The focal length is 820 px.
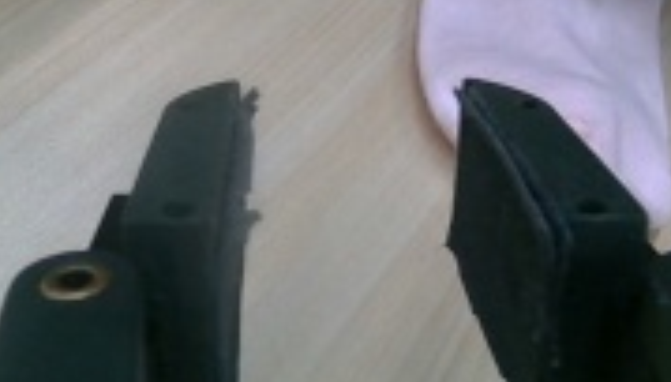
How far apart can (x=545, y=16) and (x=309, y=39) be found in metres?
0.077

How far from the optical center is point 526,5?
9.44 inches

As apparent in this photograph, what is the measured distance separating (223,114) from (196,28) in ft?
0.350

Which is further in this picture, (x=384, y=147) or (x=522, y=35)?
(x=522, y=35)

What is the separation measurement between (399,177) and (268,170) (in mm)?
32

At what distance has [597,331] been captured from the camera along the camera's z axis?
79 mm

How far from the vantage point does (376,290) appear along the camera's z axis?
0.590 feet

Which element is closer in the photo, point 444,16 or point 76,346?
point 76,346

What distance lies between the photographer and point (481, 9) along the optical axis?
23.4 cm

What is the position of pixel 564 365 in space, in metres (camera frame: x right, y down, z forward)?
(0.021, 0.016, 0.080)

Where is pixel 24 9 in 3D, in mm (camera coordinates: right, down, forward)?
(-73, -42, 182)

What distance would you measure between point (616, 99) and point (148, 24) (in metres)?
0.127

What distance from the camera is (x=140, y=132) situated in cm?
17.7

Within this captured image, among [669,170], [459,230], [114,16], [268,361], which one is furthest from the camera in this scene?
[669,170]

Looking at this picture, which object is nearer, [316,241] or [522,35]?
[316,241]

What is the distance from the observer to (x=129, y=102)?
18.0 centimetres

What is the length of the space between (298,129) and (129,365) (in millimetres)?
134

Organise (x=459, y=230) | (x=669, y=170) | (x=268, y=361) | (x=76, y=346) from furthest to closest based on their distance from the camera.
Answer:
1. (x=669, y=170)
2. (x=268, y=361)
3. (x=459, y=230)
4. (x=76, y=346)

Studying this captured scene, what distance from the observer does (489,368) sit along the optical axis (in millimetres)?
181

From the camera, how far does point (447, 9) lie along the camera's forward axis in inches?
9.01

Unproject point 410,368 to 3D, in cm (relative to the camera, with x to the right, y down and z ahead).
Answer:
(1.5, 3.6, 17.4)

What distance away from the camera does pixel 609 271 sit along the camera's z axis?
77 millimetres
